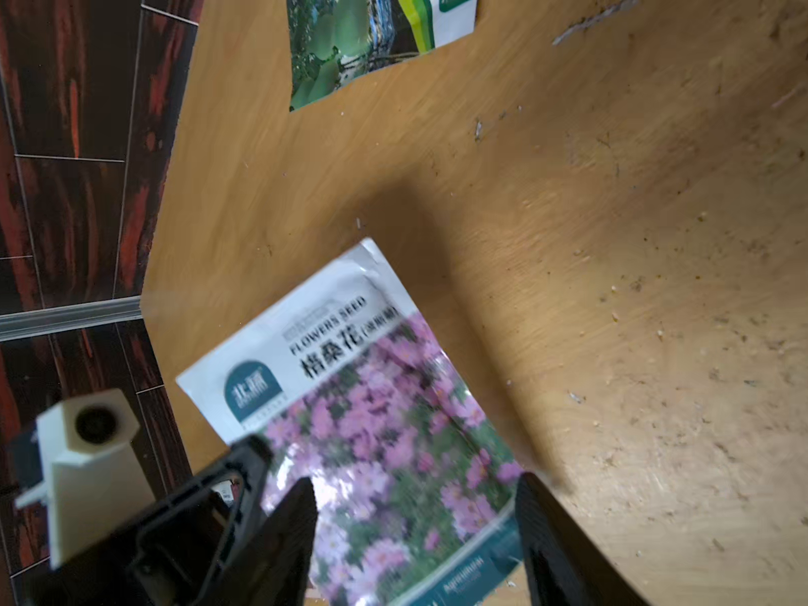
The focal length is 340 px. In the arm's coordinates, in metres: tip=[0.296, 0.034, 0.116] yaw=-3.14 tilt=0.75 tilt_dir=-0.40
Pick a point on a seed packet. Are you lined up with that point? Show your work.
Seed packet: pixel (349, 36)
Where the gripper would land if lowered straight down: (547, 373)
Offset right in the image ~ -0.144 m
Offset up in the image ~ 0.186 m
Image right, in the arm's axes = (cos(yaw), sin(yaw)) = (cos(-3.14), sin(-3.14)) = (-1.000, -0.002)
Image up, in the arm's axes = (-sin(yaw), cos(yaw)) = (0.002, -1.000)
Move = offset right * image right + offset up * image up = -0.144 * (-1.000, -0.002) + 0.186 * (0.002, -1.000) = (0.144, -0.186) m
Goal = tip + move = (0.296, 0.034) + (0.144, -0.186) = (0.440, -0.152) m
Length of the move = sqrt(0.144**2 + (-0.186)**2) = 0.235 m
Lined up (within 0.02 m)? 0.235 >= 0.02, so no
